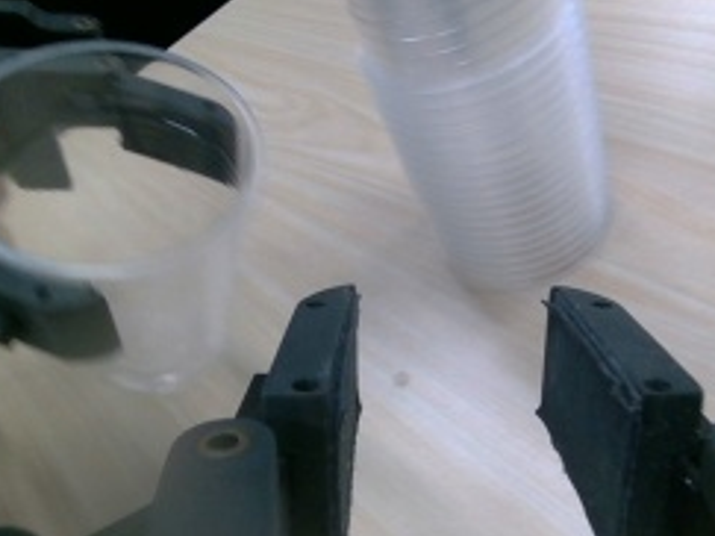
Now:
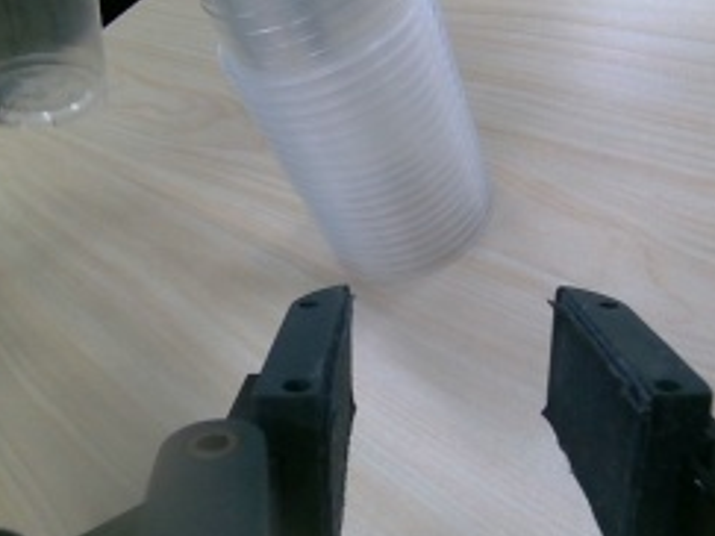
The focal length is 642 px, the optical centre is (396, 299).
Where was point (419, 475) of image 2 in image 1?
[539, 490]
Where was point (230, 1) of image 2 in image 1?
[380, 12]
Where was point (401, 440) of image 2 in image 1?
[520, 452]
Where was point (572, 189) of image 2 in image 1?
[697, 205]
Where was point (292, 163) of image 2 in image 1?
[419, 171]
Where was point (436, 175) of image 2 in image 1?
[564, 187]
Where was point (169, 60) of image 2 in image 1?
[272, 63]
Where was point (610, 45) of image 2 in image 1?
out of view
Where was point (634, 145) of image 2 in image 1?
out of view
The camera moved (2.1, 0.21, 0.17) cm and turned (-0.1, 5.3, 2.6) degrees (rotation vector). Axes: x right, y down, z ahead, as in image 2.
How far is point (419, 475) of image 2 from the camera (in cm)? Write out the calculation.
Same point in image 1: (539, 490)
Lens distortion: small
With the camera's turn undone = (539, 490) rotated by (0.1, -5.3, -2.6) degrees = (486, 480)
Shift in x = 486 − 419 = 67 px
Pixels from centre = 486 − 396 = 90 px
Depth = (focal length × move right − pixels from centre × move ahead) ÷ shift = (642 × 2.1 − 90 × 0.17) ÷ 67 = (1348.2 − 15.3) ÷ 67 = 1332.9 ÷ 67 = 19.9 cm
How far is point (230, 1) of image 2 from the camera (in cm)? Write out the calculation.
Same point in image 1: (380, 12)
Lens distortion: small
With the camera's turn undone = (380, 12) rotated by (0.1, -5.3, -2.6) degrees = (307, 11)
Shift in x = 307 − 230 = 77 px
Pixels from centre = 307 − 396 = -89 px
Depth = (focal length × move right − pixels from centre × move ahead) ÷ shift = (642 × 2.1 − (-89) × 0.17) ÷ 77 = (1348.2 − (-15.13)) ÷ 77 = 1363.33 ÷ 77 = 17.7 cm
